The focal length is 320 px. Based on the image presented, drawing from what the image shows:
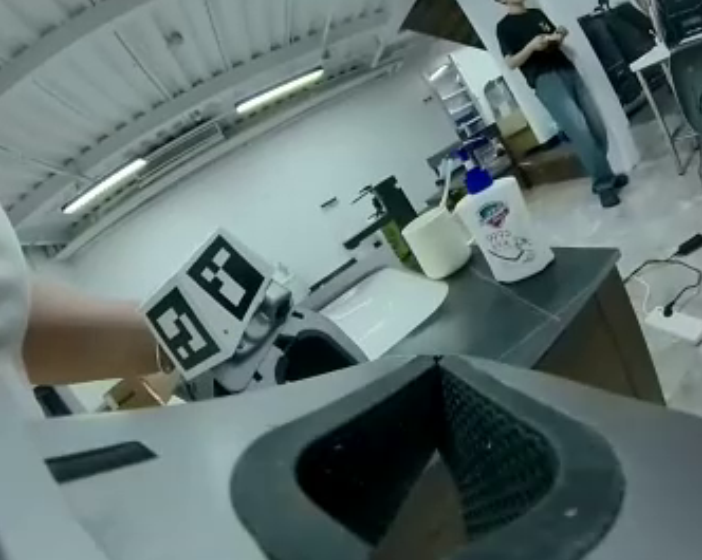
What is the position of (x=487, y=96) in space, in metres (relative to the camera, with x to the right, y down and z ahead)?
(1.862, -2.584, 3.702)

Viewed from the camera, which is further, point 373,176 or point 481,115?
point 373,176

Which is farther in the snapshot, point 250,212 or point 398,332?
point 250,212

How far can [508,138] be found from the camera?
2879mm

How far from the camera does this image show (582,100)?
154.5 cm

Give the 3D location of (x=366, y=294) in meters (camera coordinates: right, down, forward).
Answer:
(0.033, 0.032, 0.703)

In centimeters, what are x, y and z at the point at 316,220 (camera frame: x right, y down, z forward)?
(-54.5, -87.9, 488.4)

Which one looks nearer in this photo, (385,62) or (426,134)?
(385,62)

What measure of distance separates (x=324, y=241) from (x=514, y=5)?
4.03 metres

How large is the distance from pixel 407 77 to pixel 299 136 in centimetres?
205.4

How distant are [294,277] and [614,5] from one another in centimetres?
503.8

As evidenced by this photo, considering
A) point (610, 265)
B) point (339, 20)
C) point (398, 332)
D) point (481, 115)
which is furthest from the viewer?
point (481, 115)

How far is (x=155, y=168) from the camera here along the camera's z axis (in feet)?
13.34

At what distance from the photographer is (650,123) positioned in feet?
5.14

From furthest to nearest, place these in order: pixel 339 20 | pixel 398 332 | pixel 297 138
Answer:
pixel 297 138, pixel 339 20, pixel 398 332

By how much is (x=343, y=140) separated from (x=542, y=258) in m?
4.82

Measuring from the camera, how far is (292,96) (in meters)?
4.25

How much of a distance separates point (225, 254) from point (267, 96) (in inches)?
158.66

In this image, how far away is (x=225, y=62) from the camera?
298.4 centimetres

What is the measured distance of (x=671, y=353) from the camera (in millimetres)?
726

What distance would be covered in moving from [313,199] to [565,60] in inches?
152.88

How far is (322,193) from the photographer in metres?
4.79

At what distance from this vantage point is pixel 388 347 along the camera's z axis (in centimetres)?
42.6
